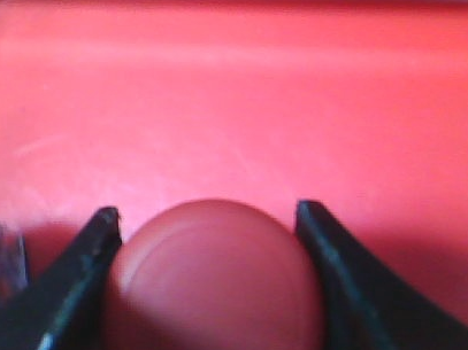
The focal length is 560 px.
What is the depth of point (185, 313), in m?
0.08
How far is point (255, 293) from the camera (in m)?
0.09
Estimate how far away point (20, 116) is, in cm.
19.1
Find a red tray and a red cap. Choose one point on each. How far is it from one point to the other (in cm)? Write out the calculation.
Red tray: at (46, 74), depth ~ 19.6 cm
Red cap: at (213, 300), depth ~ 8.5 cm
Gap in the image plane ~ 6.8 cm
Depth gap = 19.6 - 8.5 = 11.1 cm
Total distance = sqrt(gap in the image plane**2 + depth gap**2) = sqrt(6.8**2 + 11.1**2) = 13.0 cm
